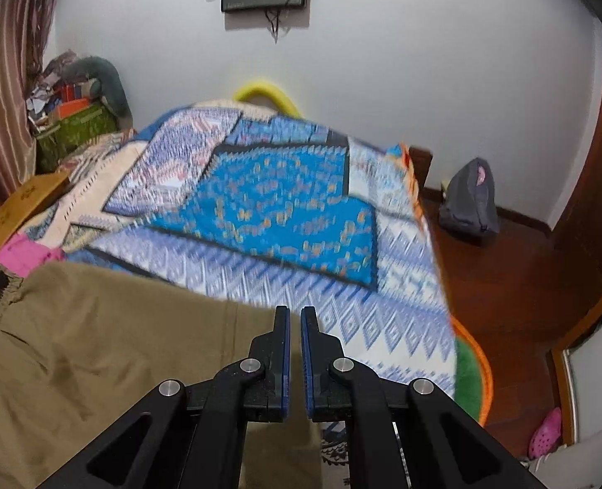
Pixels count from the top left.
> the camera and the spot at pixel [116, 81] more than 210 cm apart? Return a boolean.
false
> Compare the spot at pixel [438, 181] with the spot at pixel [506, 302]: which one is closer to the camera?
the spot at pixel [506, 302]
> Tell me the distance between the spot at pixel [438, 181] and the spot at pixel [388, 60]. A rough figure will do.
roughly 78 cm
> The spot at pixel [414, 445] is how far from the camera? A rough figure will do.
roughly 5 cm
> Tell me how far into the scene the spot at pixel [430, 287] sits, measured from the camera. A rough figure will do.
roughly 24 cm
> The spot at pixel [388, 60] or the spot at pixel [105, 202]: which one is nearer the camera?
the spot at pixel [105, 202]
